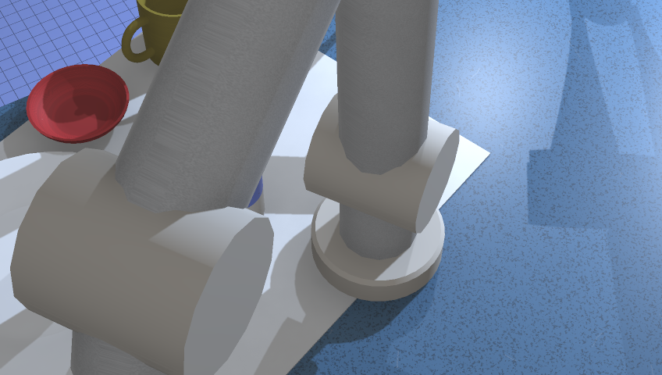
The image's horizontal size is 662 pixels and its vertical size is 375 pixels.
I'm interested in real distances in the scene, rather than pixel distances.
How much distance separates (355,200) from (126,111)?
0.331m

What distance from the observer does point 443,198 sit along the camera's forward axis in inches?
42.33

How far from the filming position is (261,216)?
56.8cm

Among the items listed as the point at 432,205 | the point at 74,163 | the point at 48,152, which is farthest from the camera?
the point at 48,152

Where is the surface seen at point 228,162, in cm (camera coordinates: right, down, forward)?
(-5.3, -1.3, 54.9)

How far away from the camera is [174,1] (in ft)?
3.964

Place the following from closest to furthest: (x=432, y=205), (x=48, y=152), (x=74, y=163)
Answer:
(x=74, y=163) < (x=432, y=205) < (x=48, y=152)

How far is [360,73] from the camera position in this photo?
78.1 cm

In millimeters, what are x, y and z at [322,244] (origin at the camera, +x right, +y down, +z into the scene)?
(-9, 54, 1000)

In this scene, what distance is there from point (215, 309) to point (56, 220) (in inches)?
3.69

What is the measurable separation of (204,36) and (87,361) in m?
0.188

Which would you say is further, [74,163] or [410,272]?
[410,272]

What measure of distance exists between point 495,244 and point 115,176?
563mm

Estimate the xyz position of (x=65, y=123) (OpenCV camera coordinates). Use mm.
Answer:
(-285, -68, 1129)

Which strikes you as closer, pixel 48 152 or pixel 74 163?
pixel 74 163

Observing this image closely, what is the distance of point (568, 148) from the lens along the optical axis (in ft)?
3.666

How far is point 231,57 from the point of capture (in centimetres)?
54.1

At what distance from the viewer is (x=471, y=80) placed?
1175 mm

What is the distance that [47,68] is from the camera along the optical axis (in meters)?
2.224

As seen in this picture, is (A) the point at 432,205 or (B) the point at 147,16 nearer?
(A) the point at 432,205

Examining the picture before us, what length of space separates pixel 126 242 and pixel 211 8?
0.128m

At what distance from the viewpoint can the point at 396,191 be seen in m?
0.879

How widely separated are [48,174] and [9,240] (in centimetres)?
8.1
